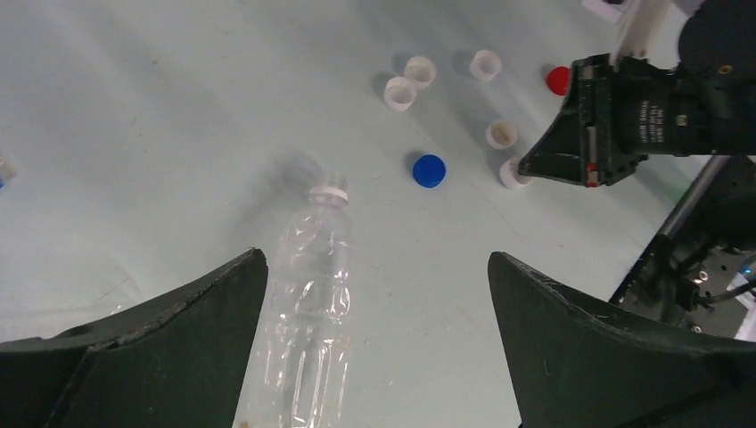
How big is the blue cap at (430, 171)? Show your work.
Actual size ≈ 3.0 cm
Opposite edges: (418, 160), (441, 182)
Size in pixels = √((441 − 418)² + (182 − 160)²) = 32 px
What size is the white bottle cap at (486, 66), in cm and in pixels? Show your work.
Actual size ≈ 3.1 cm
Opposite edges: (475, 55), (495, 75)
Size in pixels = √((495 − 475)² + (75 − 55)²) = 28 px
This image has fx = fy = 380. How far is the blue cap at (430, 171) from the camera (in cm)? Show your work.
Depth = focal length × actual size / size in pixels = 380 × 3.0 / 32 = 35.6 cm
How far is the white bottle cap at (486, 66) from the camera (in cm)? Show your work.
Depth = focal length × actual size / size in pixels = 380 × 3.1 / 28 = 42.1 cm
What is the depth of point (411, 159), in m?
0.371
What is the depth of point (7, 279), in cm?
27.4
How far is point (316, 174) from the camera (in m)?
0.346
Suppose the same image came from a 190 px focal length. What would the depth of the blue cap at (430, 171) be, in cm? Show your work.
Depth = focal length × actual size / size in pixels = 190 × 3.0 / 32 = 17.8 cm
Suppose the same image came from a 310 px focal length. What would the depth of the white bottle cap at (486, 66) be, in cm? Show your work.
Depth = focal length × actual size / size in pixels = 310 × 3.1 / 28 = 34.3 cm
